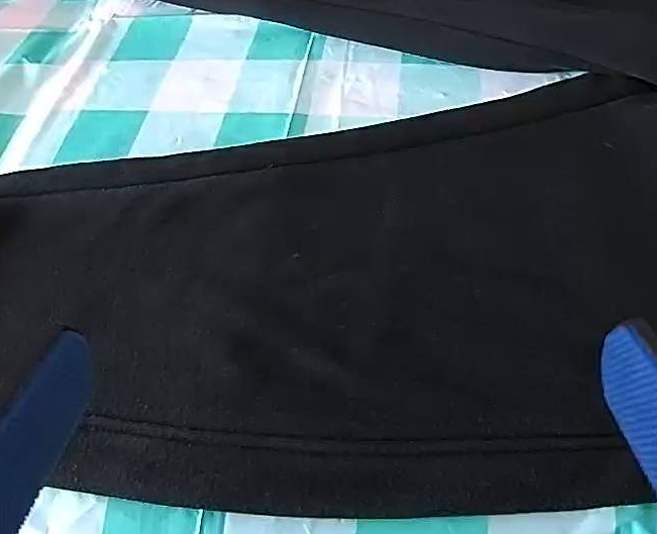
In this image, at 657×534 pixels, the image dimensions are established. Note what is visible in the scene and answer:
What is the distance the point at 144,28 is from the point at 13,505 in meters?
0.474

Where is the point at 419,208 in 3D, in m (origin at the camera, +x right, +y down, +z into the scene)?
(0.051, -0.032, 0.343)

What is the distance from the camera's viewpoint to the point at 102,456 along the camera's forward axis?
0.905 feet

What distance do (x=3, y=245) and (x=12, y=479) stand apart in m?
0.306

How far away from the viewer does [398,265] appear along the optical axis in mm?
324

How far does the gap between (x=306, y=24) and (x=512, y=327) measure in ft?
0.940

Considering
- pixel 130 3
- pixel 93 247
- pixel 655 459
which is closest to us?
pixel 655 459

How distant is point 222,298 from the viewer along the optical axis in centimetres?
32.0

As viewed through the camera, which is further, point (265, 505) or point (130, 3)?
point (130, 3)

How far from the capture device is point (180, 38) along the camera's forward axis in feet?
1.529

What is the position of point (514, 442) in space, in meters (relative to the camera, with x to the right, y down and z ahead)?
(0.082, 0.082, 0.267)

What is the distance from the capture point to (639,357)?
10.0cm

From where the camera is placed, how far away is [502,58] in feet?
1.323

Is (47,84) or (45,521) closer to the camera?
(45,521)

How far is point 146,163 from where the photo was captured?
37.6 centimetres

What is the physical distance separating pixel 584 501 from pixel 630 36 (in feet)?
1.009

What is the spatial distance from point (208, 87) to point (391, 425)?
277 mm

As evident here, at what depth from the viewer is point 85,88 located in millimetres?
441

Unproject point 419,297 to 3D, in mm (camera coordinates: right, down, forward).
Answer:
(46, 16, 312)

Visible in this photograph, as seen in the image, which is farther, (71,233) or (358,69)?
(358,69)

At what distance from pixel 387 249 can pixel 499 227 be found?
63mm

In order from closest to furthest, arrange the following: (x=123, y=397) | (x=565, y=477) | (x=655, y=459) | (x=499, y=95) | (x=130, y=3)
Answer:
(x=655, y=459), (x=565, y=477), (x=123, y=397), (x=499, y=95), (x=130, y=3)

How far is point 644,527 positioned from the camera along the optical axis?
0.243m
